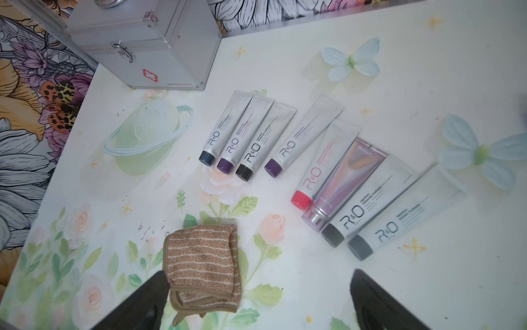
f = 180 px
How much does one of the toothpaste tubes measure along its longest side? 16.3 centimetres
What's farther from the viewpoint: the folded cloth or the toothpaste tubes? The toothpaste tubes
